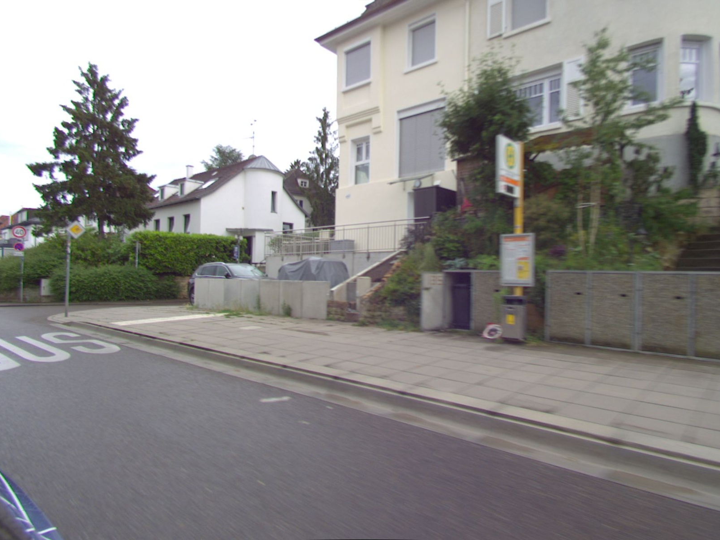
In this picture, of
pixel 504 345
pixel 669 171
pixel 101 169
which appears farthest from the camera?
pixel 101 169

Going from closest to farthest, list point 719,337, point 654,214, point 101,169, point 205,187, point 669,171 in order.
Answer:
point 719,337 < point 654,214 < point 669,171 < point 101,169 < point 205,187

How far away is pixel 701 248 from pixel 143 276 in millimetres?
23628

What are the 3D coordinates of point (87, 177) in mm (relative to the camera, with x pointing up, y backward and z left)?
(5239, -26369, 15859)

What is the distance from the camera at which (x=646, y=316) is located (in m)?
6.77

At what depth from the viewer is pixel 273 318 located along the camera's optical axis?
12719 millimetres

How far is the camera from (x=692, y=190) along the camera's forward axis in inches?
423

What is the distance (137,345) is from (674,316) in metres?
9.33

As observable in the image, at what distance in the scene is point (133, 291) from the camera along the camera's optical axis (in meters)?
23.5

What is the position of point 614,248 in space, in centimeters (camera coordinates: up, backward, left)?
(41, -866, -495)

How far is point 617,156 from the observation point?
955 centimetres

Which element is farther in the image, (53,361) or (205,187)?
(205,187)

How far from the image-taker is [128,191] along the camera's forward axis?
27335 millimetres

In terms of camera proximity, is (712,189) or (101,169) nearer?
(712,189)

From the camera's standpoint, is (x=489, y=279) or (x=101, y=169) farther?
(x=101, y=169)

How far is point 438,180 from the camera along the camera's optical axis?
15.3 metres

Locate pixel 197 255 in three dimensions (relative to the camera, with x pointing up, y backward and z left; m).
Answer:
(0.81, -25.41, 9.14)

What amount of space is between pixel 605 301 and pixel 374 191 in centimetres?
1115

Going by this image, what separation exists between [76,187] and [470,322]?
26497mm

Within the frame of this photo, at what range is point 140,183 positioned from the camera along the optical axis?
29.5m

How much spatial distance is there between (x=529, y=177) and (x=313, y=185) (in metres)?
39.7

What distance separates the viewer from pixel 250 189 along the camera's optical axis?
33531 millimetres

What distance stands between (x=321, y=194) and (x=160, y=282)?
24.2m
